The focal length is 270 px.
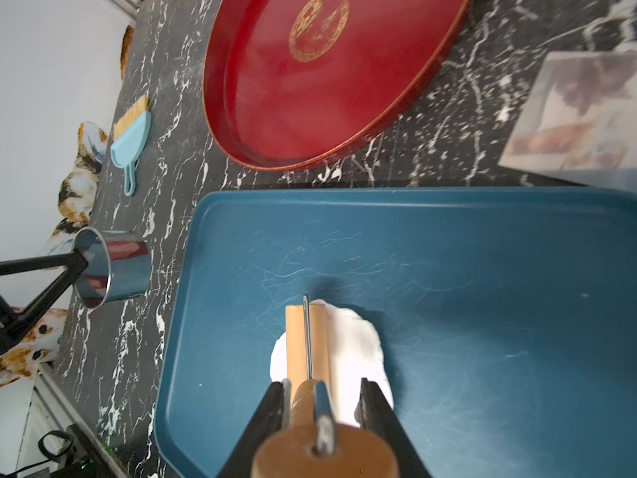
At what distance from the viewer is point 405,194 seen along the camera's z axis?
0.195m

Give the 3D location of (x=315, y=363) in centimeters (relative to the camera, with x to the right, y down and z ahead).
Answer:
(-0.2, 7.6, 17.5)

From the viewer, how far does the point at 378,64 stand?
0.230 m

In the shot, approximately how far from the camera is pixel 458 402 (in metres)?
0.157

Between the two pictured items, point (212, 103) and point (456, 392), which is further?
point (212, 103)

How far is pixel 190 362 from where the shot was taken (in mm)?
294

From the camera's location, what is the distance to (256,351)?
0.247 metres

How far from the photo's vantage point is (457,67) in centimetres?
19.7

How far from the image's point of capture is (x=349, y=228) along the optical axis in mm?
217

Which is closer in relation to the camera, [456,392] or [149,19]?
[456,392]

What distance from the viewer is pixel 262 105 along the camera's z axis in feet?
0.999

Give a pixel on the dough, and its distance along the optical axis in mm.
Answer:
(359,343), 187 mm

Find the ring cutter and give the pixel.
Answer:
[120, 268]

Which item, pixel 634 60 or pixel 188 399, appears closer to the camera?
pixel 634 60

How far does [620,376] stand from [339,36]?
1.001ft

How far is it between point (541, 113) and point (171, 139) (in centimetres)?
43.9

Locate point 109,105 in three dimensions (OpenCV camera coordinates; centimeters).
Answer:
(-46.9, -27.9, 61.6)

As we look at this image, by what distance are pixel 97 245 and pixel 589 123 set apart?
398 millimetres

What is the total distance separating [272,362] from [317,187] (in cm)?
14.6
